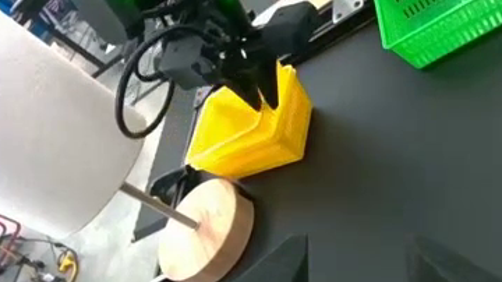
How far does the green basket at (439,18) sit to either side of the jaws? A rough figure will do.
4 in right.
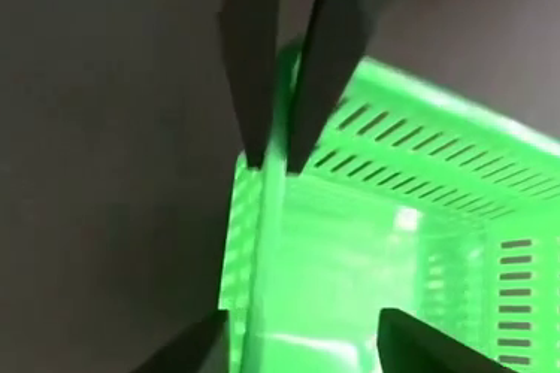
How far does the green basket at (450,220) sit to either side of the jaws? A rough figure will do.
2 in right.
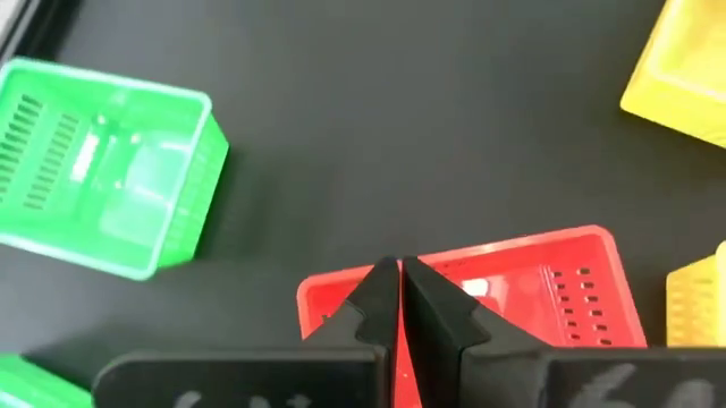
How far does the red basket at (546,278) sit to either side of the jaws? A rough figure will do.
4 in right.
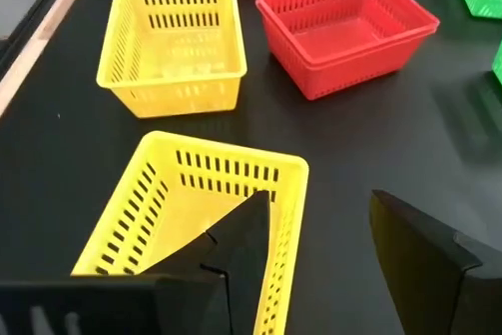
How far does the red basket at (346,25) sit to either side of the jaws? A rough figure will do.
2 in right.
